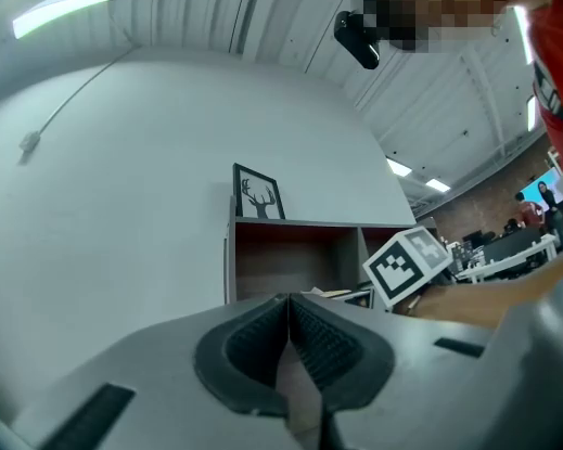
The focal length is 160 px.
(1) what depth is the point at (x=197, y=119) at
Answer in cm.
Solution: It's roughly 53.0 centimetres from the lens.
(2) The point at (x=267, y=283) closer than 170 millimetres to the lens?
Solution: No
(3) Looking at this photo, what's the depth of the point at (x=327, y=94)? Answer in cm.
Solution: I'd estimate 106.6 centimetres.
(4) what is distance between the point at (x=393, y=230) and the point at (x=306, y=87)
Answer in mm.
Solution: Just about 1202 millimetres.
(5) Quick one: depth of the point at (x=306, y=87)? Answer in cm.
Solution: I'd estimate 99.6 centimetres.
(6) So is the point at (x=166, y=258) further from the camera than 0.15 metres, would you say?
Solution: Yes
